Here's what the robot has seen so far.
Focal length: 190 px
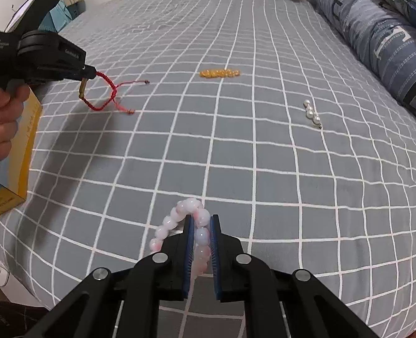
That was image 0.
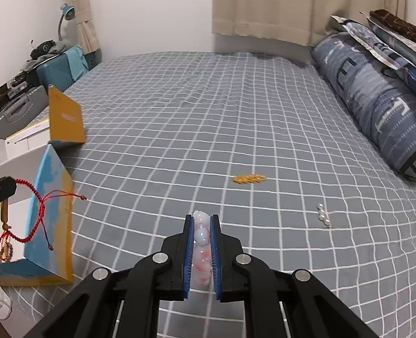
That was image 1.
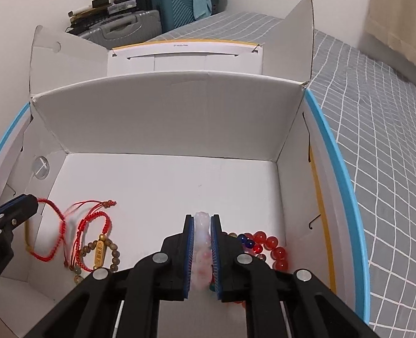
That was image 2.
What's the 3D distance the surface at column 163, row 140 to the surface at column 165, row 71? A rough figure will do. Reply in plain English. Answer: Just about 0.09 m.
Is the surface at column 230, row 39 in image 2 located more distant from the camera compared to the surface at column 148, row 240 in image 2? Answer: yes
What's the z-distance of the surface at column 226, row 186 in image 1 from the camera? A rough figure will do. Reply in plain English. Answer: Roughly 0.36 m from the viewpoint.
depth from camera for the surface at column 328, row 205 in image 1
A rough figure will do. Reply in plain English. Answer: 0.31 m.
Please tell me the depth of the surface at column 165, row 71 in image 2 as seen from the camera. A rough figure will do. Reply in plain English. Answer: 0.16 m or so.
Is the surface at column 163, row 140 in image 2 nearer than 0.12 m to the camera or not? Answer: no
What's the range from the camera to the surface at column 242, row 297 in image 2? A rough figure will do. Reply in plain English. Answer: The depth is 0.06 m.
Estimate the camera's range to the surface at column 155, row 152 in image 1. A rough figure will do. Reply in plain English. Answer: The camera is 0.44 m from the surface at column 155, row 152 in image 1.
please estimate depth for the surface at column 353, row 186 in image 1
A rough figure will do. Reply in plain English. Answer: Depth: 0.33 m.
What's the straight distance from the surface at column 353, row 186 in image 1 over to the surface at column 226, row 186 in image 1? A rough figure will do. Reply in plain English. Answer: 0.29 m
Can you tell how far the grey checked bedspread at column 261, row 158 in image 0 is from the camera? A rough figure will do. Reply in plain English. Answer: It's roughly 0.21 m from the lens.
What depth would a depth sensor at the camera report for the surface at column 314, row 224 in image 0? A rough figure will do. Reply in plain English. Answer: The depth is 0.17 m.
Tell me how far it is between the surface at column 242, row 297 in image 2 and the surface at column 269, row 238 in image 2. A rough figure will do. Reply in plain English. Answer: That's roughly 0.13 m.
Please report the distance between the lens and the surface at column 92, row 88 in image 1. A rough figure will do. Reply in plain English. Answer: Close to 0.82 m.
